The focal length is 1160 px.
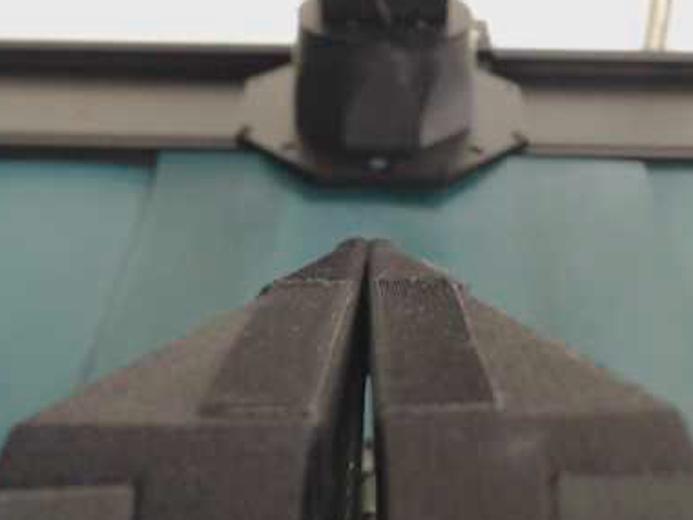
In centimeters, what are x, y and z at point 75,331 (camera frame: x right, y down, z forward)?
(-11.8, 3.1, 51.2)

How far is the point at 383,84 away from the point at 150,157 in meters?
0.145

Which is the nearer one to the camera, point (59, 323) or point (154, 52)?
point (59, 323)

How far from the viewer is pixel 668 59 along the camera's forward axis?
75.7cm

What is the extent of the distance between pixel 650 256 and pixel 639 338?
7.1 cm

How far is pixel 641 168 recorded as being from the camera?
64.3 cm

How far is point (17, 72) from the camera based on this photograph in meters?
0.760

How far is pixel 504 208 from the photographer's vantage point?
1.962 ft

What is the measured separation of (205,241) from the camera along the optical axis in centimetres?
56.9

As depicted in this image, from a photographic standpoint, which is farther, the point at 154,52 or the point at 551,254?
the point at 154,52

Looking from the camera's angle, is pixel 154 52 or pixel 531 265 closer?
pixel 531 265

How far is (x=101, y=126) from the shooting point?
686 mm

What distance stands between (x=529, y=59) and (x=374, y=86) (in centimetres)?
20.6

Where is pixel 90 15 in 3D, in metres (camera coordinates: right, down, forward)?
(-0.203, -0.194, 0.921)

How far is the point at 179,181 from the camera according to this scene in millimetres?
624

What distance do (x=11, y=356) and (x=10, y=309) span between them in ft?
0.123

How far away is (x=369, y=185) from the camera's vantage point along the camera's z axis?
61.0cm

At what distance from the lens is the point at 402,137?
2.006 feet

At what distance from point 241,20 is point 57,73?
210 millimetres

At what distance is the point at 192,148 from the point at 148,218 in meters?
0.077

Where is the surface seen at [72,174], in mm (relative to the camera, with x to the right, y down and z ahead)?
(-150, -47, 640)
